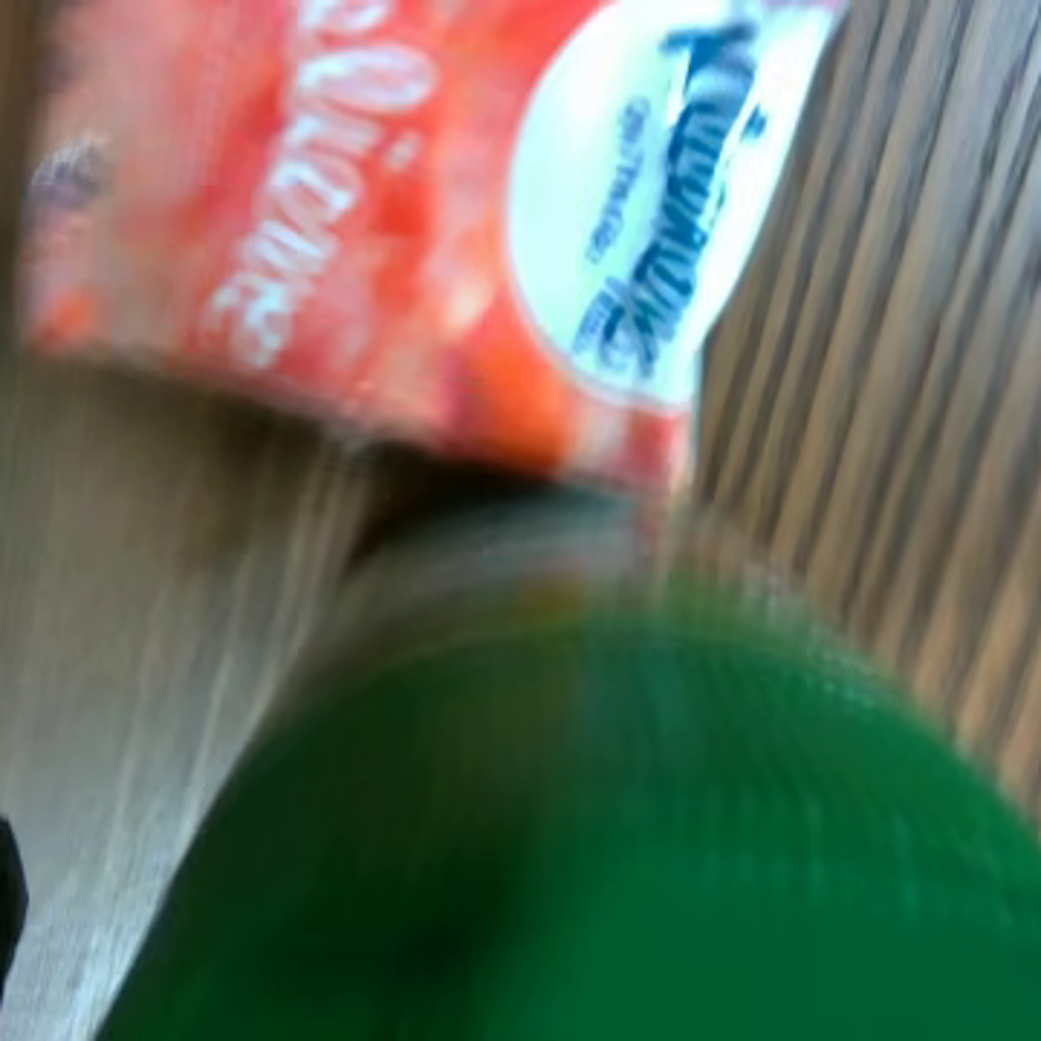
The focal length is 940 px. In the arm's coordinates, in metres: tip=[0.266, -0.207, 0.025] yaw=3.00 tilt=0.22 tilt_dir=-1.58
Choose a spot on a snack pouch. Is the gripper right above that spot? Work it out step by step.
Snack pouch: pixel (397, 206)
Going straight down, the gripper lands at: (481, 718)
Gap right in the picture ≈ -0.007 m
Gap up in the picture ≈ 0.065 m
Picture right, in the arm's axes = (cos(yaw), sin(yaw)) = (cos(3.00), sin(3.00)) = (-0.990, 0.141)
Picture up, in the arm's axes = (-sin(yaw), cos(yaw)) = (-0.141, -0.990)
Move = gap right × picture right + gap up × picture up = -0.007 × (-0.990, 0.141) + 0.065 × (-0.141, -0.990) = (-0.002, -0.065) m
Target = tip + move = (0.266, -0.207) + (-0.002, -0.065) = (0.264, -0.272) m
Length of the move = √((-0.002)² + (-0.065)²) = 0.065 m
Lined up (within 0.02 m)? 0.065 ≥ 0.02, so no
